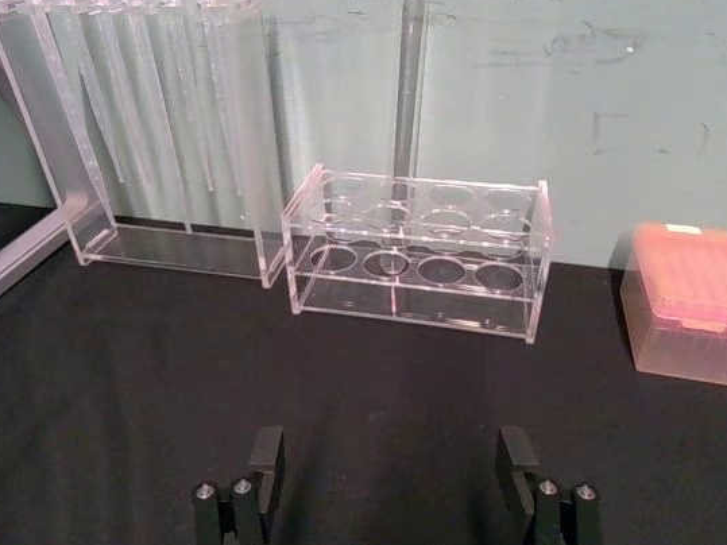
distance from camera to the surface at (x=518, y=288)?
roughly 34.6 cm

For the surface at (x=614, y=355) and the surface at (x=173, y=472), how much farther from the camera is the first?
roughly 5.7 cm

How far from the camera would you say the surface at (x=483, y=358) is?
roughly 31.1 cm

